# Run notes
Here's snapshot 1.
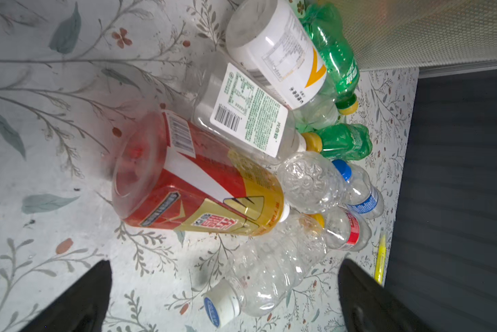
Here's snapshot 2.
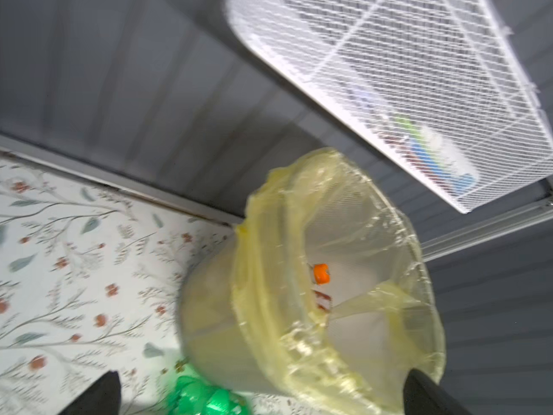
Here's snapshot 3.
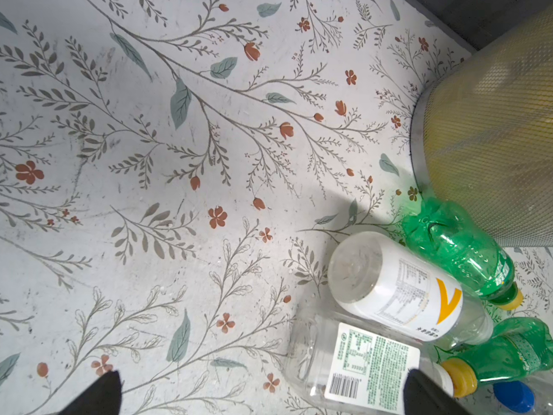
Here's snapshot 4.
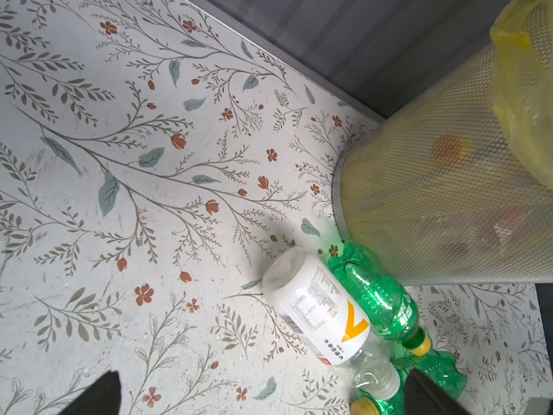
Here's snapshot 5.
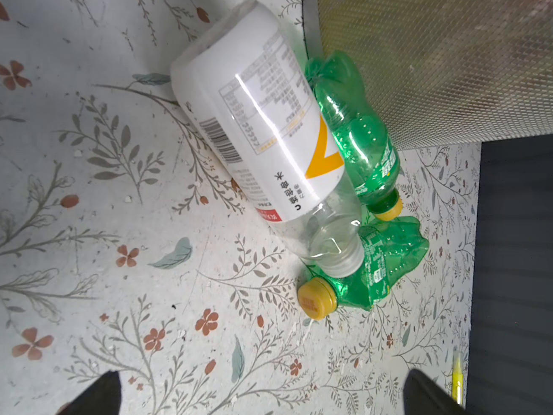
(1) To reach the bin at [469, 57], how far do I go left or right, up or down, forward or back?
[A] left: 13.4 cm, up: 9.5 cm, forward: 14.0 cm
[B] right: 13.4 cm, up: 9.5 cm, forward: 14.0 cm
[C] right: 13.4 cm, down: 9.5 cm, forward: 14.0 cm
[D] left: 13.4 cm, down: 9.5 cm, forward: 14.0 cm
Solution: B
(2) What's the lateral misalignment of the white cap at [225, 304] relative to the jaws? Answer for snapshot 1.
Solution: right: 0.3 cm
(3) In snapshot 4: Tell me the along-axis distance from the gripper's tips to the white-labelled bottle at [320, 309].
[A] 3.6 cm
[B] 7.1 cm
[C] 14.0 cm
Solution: C
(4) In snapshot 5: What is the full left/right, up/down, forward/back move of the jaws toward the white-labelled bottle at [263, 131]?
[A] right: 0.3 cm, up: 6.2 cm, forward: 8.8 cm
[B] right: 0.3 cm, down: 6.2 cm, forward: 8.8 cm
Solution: A
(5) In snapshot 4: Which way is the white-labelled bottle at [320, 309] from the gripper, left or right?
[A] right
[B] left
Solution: A
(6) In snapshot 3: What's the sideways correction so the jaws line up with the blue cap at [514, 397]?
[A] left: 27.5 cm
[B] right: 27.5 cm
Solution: B
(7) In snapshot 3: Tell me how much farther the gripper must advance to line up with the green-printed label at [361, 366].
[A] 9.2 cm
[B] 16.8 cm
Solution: A
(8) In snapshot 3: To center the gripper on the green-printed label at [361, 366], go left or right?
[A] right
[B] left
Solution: A
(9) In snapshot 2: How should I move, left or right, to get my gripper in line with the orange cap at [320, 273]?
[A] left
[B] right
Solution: B
